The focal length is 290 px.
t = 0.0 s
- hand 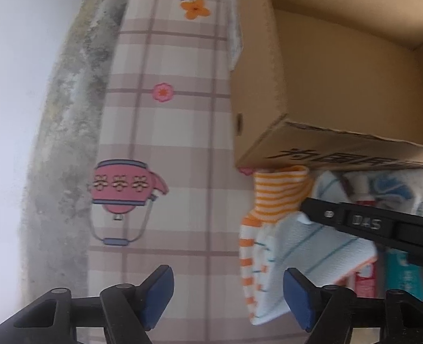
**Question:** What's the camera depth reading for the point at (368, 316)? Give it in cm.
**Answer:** 7.8 centimeters

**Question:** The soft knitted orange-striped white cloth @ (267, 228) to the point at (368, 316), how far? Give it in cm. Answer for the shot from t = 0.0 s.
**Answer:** 15.9 centimeters

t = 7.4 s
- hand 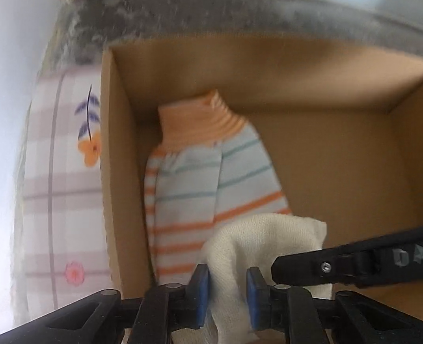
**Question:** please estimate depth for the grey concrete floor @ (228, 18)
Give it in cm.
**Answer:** 89.7 centimeters

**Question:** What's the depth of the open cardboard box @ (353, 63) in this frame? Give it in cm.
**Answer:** 22.0 centimeters

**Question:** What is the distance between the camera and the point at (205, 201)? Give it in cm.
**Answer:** 24.1 centimeters

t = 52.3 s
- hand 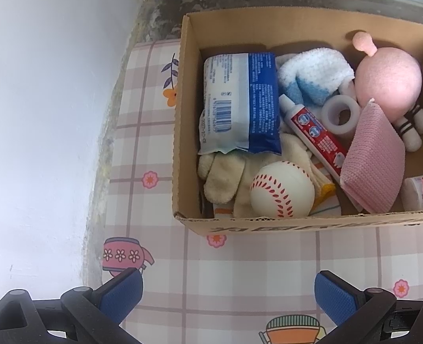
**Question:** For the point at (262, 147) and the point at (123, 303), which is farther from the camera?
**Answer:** The point at (262, 147)

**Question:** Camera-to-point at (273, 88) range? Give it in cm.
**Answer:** 28.1 centimeters

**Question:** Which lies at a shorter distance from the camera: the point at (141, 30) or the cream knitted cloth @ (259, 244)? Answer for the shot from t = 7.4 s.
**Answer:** The cream knitted cloth @ (259, 244)

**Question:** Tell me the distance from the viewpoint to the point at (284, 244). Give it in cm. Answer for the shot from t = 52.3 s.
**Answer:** 29.6 centimeters

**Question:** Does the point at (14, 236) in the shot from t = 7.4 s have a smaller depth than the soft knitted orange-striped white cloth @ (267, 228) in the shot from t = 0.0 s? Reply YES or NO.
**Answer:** NO

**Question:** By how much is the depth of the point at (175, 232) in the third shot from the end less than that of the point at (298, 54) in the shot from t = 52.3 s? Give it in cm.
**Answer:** 7.7 centimeters

